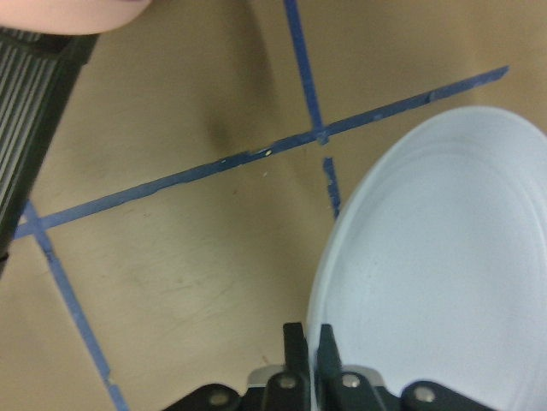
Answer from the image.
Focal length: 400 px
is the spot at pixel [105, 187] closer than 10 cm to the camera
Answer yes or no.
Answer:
no
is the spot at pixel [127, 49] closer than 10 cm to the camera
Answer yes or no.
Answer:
no
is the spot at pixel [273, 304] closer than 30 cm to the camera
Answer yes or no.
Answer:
no
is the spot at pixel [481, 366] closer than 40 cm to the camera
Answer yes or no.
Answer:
yes
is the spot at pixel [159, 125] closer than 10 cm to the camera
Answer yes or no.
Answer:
no
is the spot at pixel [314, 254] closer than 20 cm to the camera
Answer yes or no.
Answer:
no
